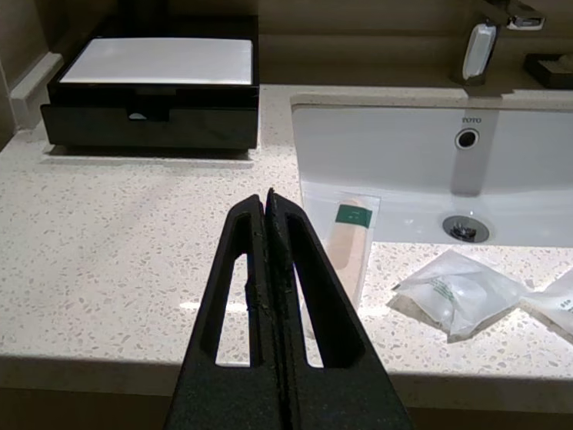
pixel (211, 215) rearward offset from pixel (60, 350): 12.9 cm.
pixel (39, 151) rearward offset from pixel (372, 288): 12.5 cm.
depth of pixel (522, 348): 34.3 cm.
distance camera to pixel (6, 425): 37.1 cm.
